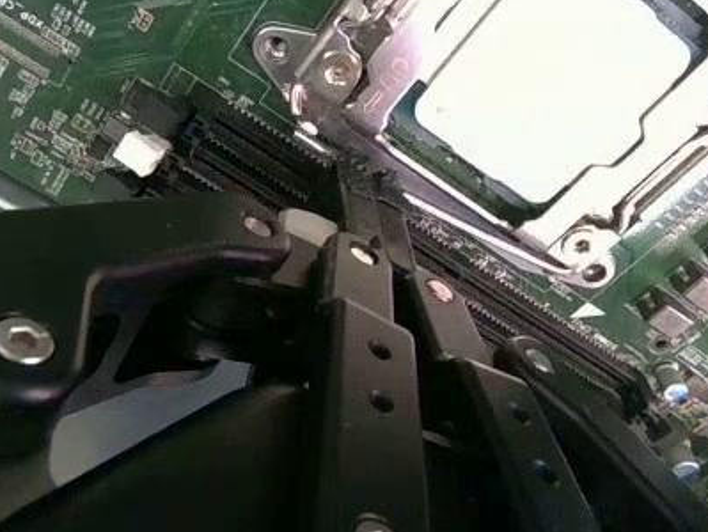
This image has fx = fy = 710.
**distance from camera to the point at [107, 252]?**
0.086 m

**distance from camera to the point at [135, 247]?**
0.090 m

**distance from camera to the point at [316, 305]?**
0.103 m

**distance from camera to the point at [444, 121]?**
0.145 m

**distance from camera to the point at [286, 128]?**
0.154 m

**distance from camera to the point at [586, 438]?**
0.107 m

